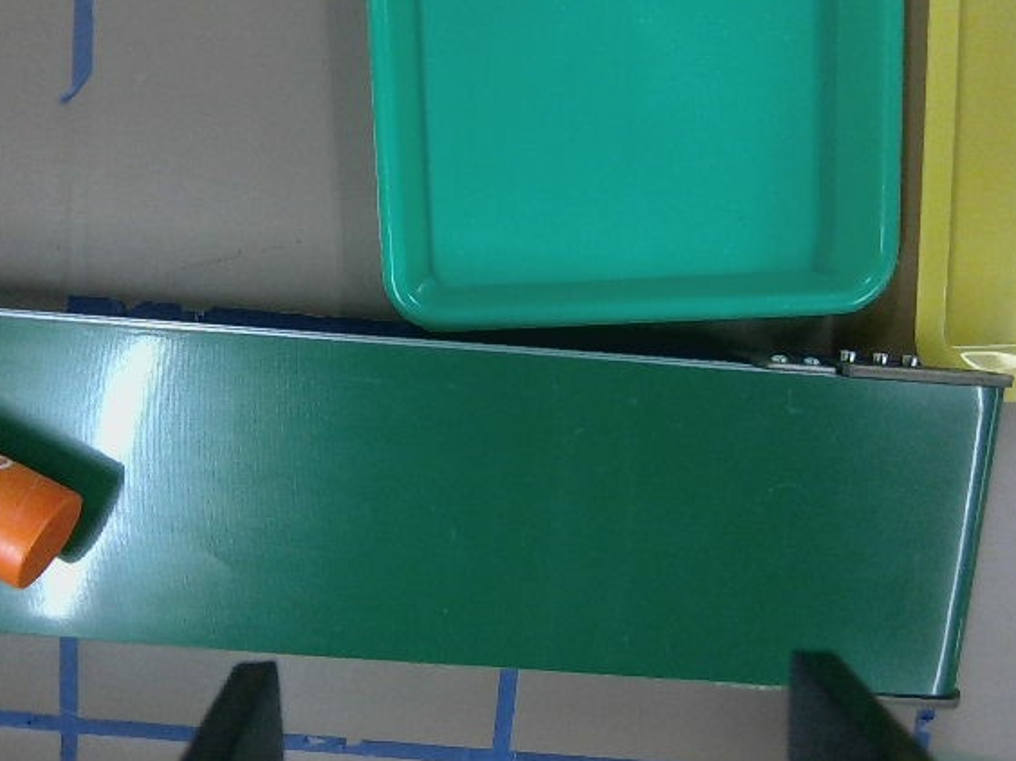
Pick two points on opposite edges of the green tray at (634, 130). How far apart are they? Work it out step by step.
Actual size ≈ 24.9 cm
Opposite edges: (378, 134), (899, 134)
Size in pixels = 899 − 378 = 521 px
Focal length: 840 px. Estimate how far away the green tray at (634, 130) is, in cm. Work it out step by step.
Depth = focal length × actual size ÷ size in pixels = 840 × 24.9 ÷ 521 = 40.1 cm
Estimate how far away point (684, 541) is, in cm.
38.7
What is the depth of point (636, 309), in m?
0.413
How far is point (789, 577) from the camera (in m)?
0.390
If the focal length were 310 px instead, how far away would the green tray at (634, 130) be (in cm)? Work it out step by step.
Depth = focal length × actual size ÷ size in pixels = 310 × 24.9 ÷ 521 = 14.8 cm
